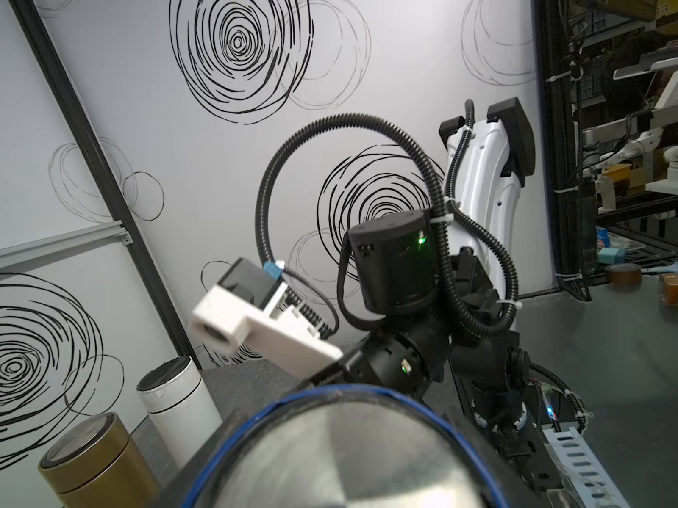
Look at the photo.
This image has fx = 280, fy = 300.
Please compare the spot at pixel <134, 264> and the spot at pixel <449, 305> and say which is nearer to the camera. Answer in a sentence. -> Pretty sure it's the spot at pixel <449, 305>.
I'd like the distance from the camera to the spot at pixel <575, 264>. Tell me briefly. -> Around 60.2 cm.
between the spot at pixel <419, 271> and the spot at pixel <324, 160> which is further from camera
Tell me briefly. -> the spot at pixel <324, 160>
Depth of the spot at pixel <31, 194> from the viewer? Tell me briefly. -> Somewhere near 60.3 cm.
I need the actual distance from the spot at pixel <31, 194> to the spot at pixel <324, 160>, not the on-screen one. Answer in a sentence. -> It comes to 60.8 cm.
